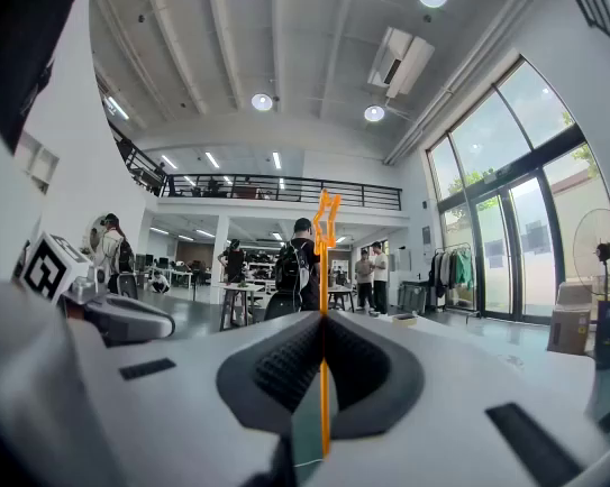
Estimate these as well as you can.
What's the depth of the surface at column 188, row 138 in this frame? 207.0 in from the camera.
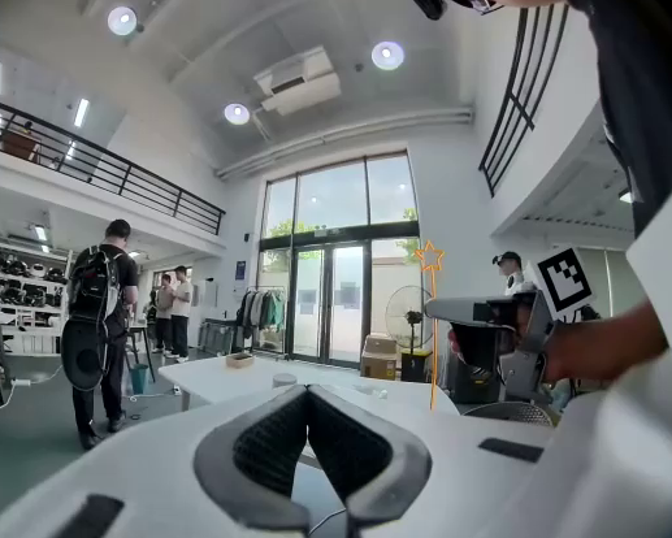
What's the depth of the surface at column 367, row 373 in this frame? 105.6 in from the camera.
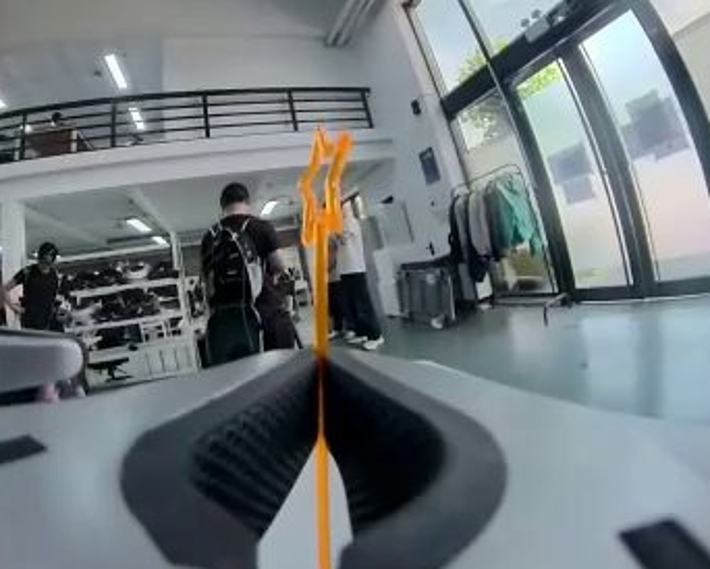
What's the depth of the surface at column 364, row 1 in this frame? 143.3 in from the camera.
